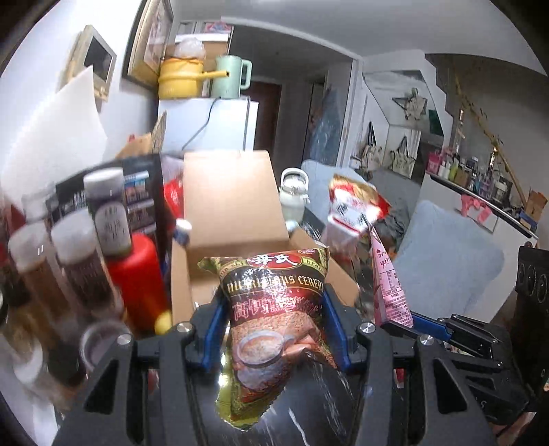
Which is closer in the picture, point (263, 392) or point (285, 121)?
point (263, 392)

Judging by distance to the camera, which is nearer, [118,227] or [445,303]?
[118,227]

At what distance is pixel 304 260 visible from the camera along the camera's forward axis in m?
0.106

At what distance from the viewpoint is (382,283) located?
143mm

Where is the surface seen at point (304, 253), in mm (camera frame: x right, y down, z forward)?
(17, 11, 112)

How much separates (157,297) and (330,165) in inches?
83.63

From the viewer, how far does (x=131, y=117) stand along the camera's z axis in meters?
0.624

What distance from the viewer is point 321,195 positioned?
0.928 meters

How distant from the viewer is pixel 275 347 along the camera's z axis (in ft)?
0.227

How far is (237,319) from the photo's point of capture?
0.276 ft

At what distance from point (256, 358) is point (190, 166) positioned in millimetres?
489

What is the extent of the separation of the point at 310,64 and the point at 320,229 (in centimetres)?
252.4

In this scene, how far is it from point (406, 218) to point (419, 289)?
150.2cm

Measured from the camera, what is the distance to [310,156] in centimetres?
222.6

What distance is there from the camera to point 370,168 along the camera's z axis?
2021mm

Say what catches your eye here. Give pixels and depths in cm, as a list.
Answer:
- red bottle (137, 278): 25.1 cm
- brown-and-gold cereal packet (277, 329): 7.5 cm

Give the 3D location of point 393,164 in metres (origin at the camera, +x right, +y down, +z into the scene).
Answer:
(1.449, -0.814, 2.160)

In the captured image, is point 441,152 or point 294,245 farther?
point 441,152
